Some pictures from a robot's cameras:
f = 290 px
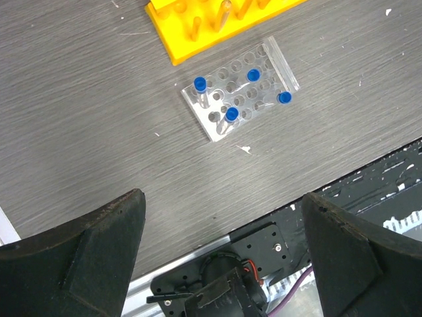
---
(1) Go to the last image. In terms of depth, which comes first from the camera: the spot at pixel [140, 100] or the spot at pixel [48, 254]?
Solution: The spot at pixel [48, 254], I think.
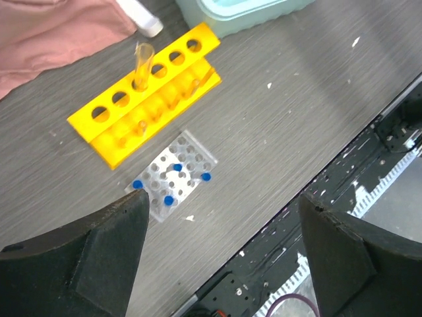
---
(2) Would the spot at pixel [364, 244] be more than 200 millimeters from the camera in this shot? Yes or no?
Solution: no
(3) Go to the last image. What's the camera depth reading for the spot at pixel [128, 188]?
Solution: Approximately 449 millimeters.
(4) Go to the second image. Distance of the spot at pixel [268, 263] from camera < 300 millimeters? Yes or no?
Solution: no
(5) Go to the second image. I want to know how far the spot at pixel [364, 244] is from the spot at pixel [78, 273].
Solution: ~80 millimeters
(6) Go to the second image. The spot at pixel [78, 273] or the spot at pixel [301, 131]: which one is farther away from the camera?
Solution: The spot at pixel [301, 131] is the farther one.
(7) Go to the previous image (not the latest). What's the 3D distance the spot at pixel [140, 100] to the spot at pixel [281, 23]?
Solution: ~213 millimeters
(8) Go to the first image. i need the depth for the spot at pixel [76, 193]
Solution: It's 383 millimeters away.
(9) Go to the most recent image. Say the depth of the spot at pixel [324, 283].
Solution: Roughly 106 millimeters.
